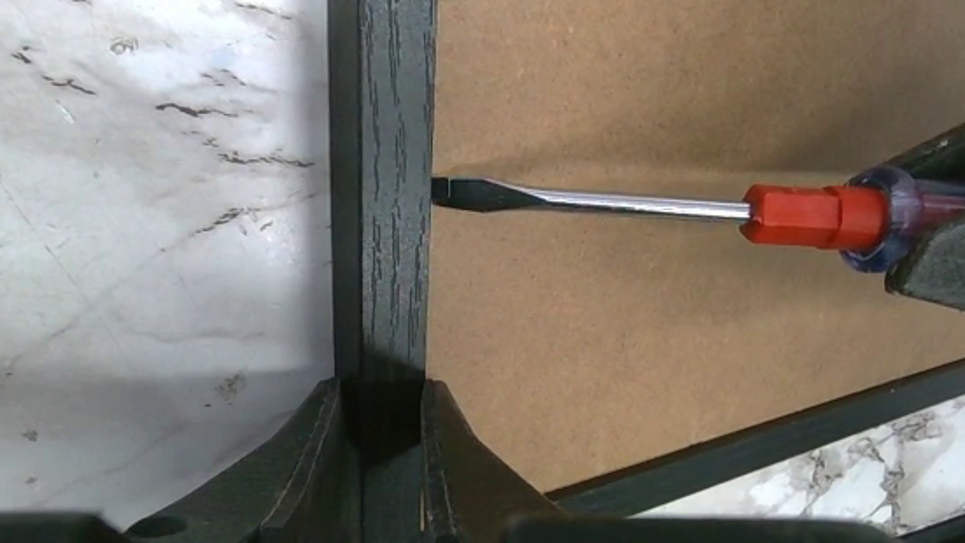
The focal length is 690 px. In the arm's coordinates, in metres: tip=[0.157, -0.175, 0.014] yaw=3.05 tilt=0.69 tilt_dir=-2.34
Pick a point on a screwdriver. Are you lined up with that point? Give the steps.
Screwdriver: pixel (869, 218)
Going straight down, the gripper lands at: (373, 387)
Gap right in the image ≈ 0.079 m
Gap up in the image ≈ 0.041 m
Image right, in the arm's axes = (cos(yaw), sin(yaw)) = (cos(3.05), sin(3.05)) = (-0.996, 0.091)
Image up, in the arm's axes = (-sin(yaw), cos(yaw)) = (-0.091, -0.996)
Move = gap right * image right + gap up * image up = 0.079 * (-0.996, 0.091) + 0.041 * (-0.091, -0.996) = (-0.082, -0.034) m
Goal = tip + move = (0.157, -0.175) + (-0.082, -0.034) = (0.075, -0.209) m
Distance to move = sqrt((-0.082)^2 + (-0.034)^2) = 0.089 m
Lined up (within 0.02 m)? 0.089 >= 0.02, so no
